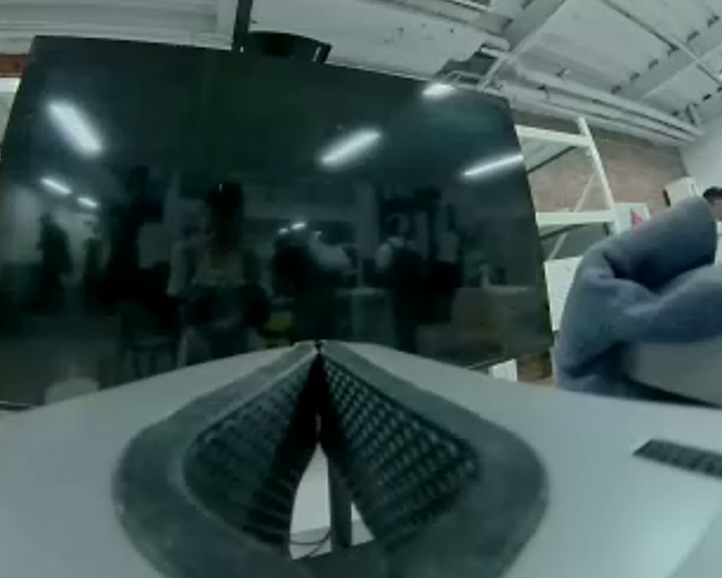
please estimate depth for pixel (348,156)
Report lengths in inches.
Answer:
Looks like 27 inches.
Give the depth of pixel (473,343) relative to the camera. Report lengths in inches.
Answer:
That's 33 inches.
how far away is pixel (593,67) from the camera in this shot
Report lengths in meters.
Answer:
Its depth is about 2.56 meters.
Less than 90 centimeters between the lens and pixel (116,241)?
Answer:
Yes.
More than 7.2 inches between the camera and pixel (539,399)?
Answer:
No.
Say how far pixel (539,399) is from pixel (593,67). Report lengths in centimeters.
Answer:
I get 376 centimeters.
